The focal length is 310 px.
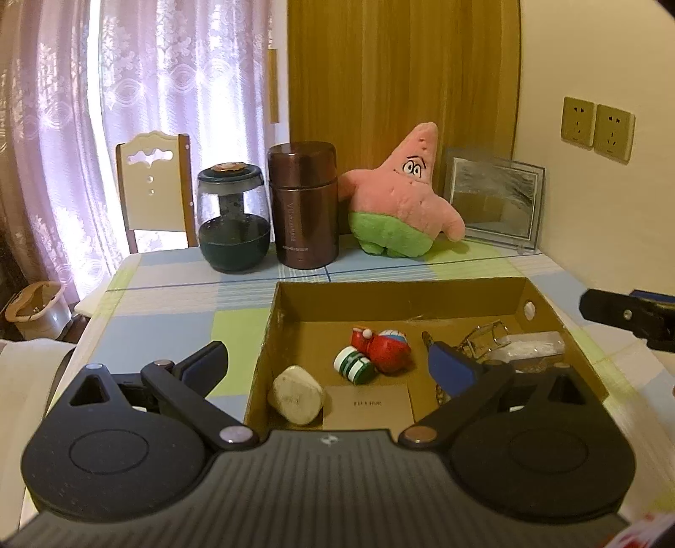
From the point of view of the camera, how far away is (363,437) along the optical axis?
6.0 centimetres

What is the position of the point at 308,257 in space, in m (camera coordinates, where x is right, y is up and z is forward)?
(-0.033, 0.017, 0.506)

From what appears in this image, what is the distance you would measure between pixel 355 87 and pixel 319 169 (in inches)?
7.04

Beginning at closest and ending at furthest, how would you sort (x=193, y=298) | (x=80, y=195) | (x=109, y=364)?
(x=109, y=364)
(x=193, y=298)
(x=80, y=195)

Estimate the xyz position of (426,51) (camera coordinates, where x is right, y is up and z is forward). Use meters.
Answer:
(0.182, 0.401, 0.461)

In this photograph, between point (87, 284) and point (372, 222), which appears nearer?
point (372, 222)

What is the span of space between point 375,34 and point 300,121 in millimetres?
212

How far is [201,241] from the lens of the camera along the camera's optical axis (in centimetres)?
47.5

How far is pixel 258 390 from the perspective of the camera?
0.24 meters

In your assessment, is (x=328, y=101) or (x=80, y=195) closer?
(x=328, y=101)

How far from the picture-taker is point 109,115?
1013 millimetres

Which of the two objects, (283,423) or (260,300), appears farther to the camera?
(260,300)

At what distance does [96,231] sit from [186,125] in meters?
0.68

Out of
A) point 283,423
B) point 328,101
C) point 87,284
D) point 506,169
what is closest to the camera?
point 283,423

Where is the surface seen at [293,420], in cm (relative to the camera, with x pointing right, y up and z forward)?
(-3.2, -13.9, 26.3)

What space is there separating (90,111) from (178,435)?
5.068 ft

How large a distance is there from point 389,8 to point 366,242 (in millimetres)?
438

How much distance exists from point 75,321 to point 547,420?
6.561 ft

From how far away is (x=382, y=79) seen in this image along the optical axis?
1.574ft

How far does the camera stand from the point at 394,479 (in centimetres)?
4.7

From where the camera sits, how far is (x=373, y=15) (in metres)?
0.41

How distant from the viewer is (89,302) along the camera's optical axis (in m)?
0.92

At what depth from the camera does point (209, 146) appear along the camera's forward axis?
123.6 centimetres
